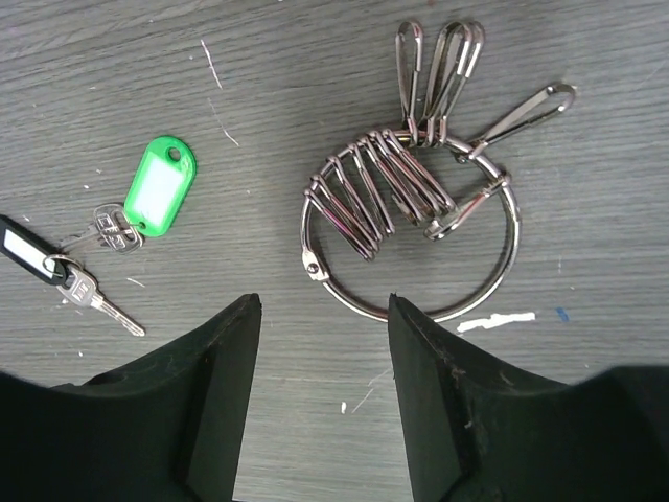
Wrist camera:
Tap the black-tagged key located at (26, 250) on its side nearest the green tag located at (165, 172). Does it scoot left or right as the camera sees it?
left
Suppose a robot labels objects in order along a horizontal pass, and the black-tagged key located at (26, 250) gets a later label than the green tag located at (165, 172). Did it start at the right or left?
right
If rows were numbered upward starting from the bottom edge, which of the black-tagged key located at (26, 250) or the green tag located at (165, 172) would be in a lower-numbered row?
the black-tagged key
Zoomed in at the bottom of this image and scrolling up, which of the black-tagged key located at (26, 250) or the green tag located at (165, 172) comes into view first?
the black-tagged key
